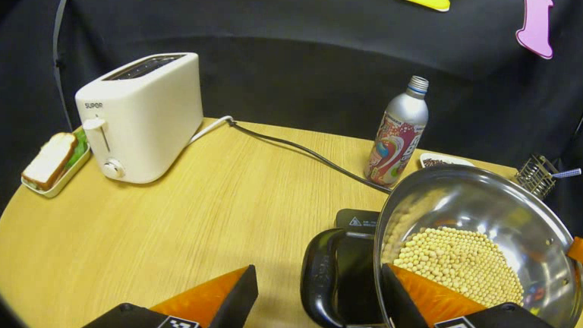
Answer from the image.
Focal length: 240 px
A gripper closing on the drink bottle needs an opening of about 6 cm.
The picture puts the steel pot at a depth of 22 cm.
